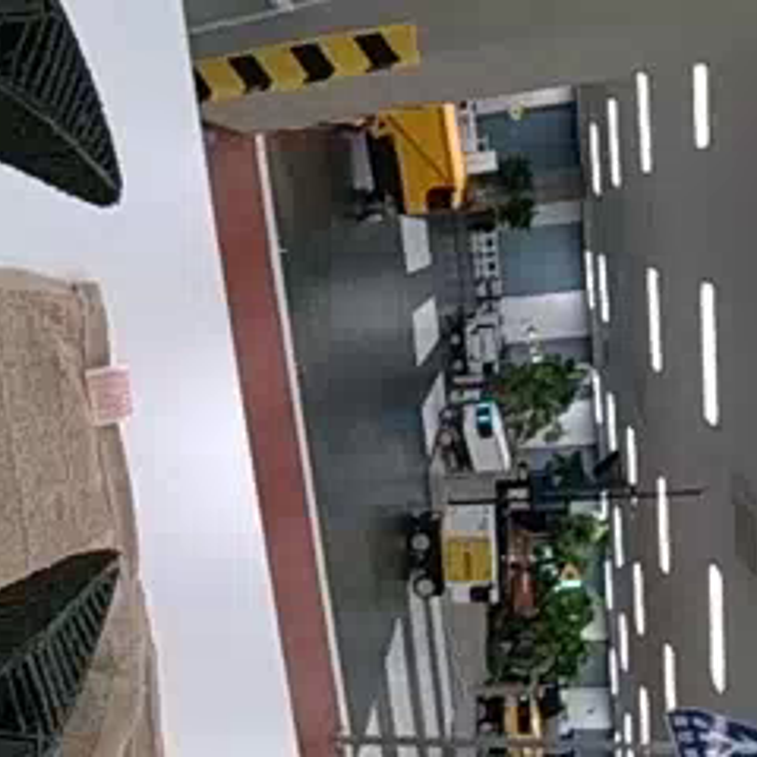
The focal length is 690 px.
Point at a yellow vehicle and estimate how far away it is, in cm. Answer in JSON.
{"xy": [417, 134], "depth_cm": 431.6}
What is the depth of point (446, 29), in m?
1.846
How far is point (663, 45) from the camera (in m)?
2.099
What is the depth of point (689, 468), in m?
7.194
